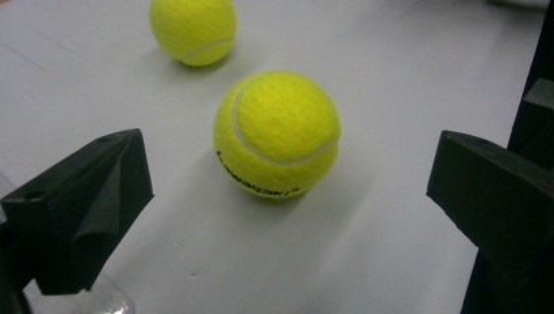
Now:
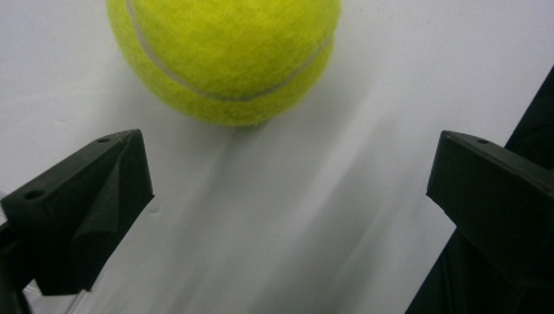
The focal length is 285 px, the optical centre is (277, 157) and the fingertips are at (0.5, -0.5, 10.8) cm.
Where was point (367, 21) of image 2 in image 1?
[361, 154]
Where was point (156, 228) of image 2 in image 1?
[192, 287]
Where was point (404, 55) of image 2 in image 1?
[389, 173]
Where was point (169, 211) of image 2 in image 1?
[205, 274]
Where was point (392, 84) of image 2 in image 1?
[384, 190]
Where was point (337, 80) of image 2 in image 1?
[344, 186]
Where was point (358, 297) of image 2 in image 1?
out of view
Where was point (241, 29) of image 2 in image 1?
[289, 121]
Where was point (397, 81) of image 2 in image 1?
[387, 189]
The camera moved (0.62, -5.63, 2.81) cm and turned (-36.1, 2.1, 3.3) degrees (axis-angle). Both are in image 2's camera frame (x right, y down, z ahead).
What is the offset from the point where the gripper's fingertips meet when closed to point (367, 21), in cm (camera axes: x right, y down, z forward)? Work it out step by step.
Match in image 1: (361, 154)
Lens distortion: small
Corrected for the turn = (361, 154) rotated by (36.1, -2.1, -3.3) degrees = (362, -61)
Disparity in y = -61 − 21 = -82 px
Pixels from centre = -61 − 157 = -218 px
Depth = (focal length × move down − pixels from centre × move ahead) / disparity = (285 × (-5.63) − (-218) × 2.81) / (-82) = (-1604.55 − (-612.58)) / (-82) = -991.97 / (-82) = 12.1 cm
Right of the camera = (x − centre x) × depth / focal length = (367 − 277) × 12.1 / 285 = 3.8 cm
Down from the camera = (y − centre y) × depth / focal length = (21 − 157) × 12.1 / 285 = -5.8 cm
Offset = (right, down, depth) − fingertips = (3.8, -5.8, 12.1) − (0.5, -0.5, 10.8) = (3.3, -5.3, 1.3) cm
Between the fingers? no
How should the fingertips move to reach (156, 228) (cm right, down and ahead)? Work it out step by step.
Match in image 1: (192, 287)
Lens distortion: small
Corrected for the turn = (192, 287) rotated by (36.1, -2.1, -3.3) degrees = (189, 104)
Disparity in y = 104 − 228 = -124 px
Pixels from centre = 104 − 157 = -53 px
Depth = (focal length × move down − pixels from centre × move ahead) / disparity = (285 × (-5.63) − (-53) × 2.81) / (-124) = (-1604.55 − (-148.93)) / (-124) = -1455.62 / (-124) = 11.7 cm
Right of the camera = (x − centre x) × depth / focal length = (156 − 277) × 11.7 / 285 = -5.0 cm
Down from the camera = (y − centre y) × depth / focal length = (228 − 157) × 11.7 / 285 = 2.9 cm
Offset = (right, down, depth) − fingertips = (-5.0, 2.9, 11.7) − (0.5, -0.5, 10.8) = (-5.5, 3.4, 0.9) cm
Between the fingers? no
